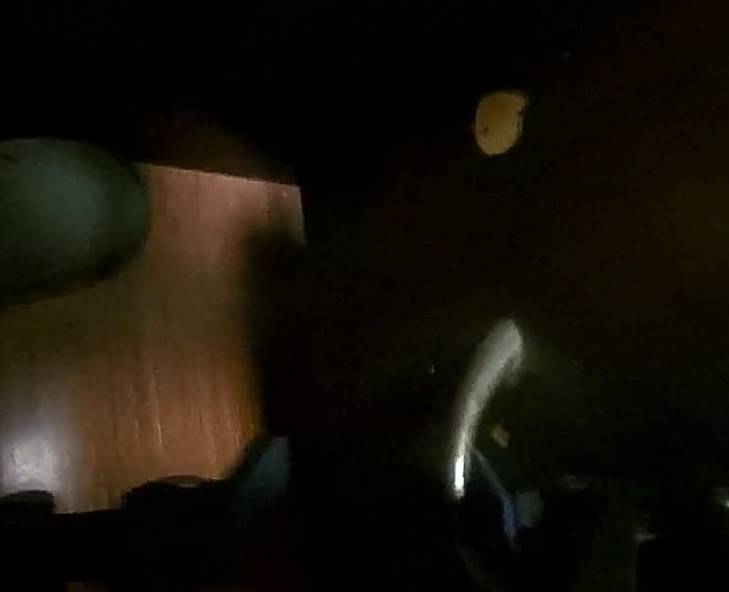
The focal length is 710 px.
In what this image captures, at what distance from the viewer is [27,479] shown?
1.200ft

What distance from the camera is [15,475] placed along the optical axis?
363 mm

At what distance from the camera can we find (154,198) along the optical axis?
47.1 cm

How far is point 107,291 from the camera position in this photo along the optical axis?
435mm

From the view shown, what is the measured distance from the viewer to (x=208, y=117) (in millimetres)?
465

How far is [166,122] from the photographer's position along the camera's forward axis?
0.462 metres

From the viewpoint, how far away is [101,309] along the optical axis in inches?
16.84

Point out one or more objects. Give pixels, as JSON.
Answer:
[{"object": "shiny metal handle", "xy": [481, 388]}]

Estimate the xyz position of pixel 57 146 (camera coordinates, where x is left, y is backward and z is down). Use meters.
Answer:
(0.198, -0.421, -0.096)

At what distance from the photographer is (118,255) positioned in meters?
0.439

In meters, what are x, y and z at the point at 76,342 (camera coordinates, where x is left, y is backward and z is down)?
(0.177, -0.411, 0.028)
